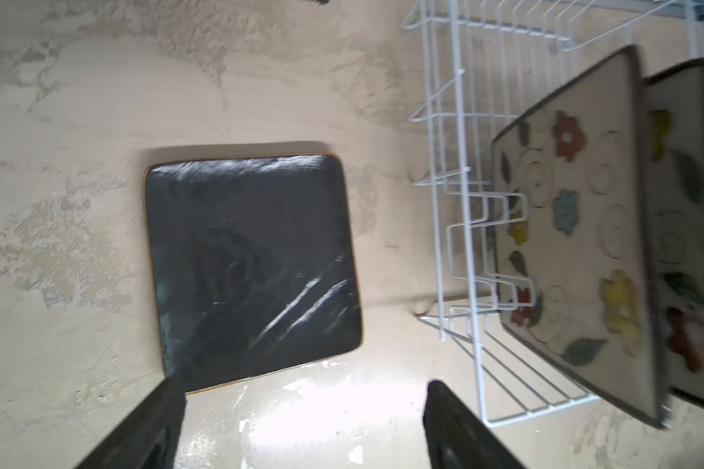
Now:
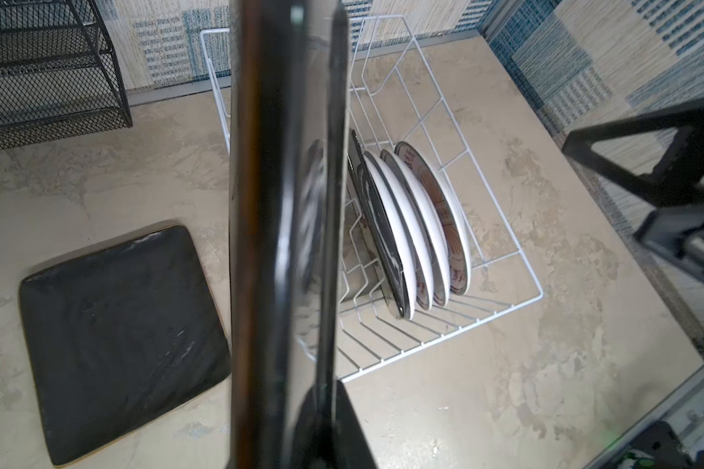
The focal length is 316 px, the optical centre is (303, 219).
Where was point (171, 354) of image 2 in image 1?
[300, 305]
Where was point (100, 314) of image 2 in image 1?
[232, 236]
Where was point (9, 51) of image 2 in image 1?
out of view
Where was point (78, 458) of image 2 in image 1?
[194, 388]
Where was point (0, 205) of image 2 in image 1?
[119, 51]
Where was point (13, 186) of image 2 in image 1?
[137, 30]
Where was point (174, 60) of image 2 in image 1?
out of view
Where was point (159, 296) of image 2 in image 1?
[297, 234]
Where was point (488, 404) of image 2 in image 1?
[573, 438]
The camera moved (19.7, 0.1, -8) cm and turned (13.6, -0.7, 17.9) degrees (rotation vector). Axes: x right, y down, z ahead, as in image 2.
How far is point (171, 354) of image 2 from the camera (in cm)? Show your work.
Same point in image 1: (300, 305)
Lens distortion: small, but non-square pixels can throw off triangulation
Depth by eye ≈ 37.8 cm
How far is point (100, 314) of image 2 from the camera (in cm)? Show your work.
Same point in image 1: (232, 236)
Lens distortion: small
Corrected for the turn = (232, 236) rotated by (-13.6, 0.7, -17.9) degrees = (254, 334)
Shift in x = 254 − 100 = 154 px
Pixels from centre = 254 − 303 = -49 px
Depth = (focal length × move right − pixels from centre × move ahead) ÷ shift = (316 × 19.7 − (-49) × (-8)) ÷ 154 = (6225.2 − 392) ÷ 154 = 5833.2 ÷ 154 = 37.9 cm
